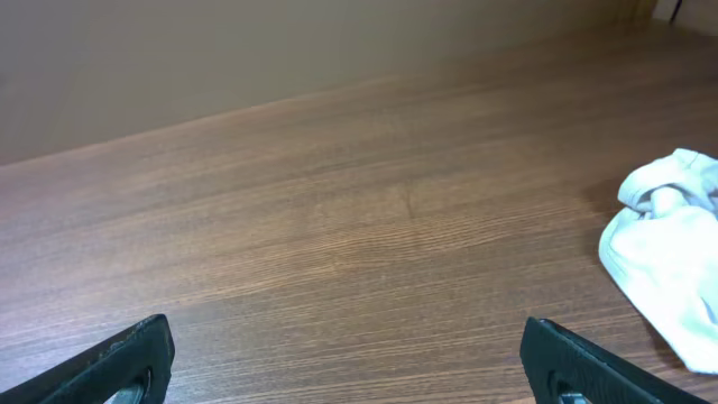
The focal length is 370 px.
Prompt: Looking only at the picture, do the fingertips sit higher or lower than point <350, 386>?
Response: Higher.

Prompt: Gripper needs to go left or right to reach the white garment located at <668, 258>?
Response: Right.

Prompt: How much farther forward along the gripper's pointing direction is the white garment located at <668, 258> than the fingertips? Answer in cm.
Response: 13.4 cm.

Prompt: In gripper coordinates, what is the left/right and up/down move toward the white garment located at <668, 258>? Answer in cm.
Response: Right by 20.9 cm; down by 6.5 cm.

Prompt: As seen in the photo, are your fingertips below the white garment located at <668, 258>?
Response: Yes.

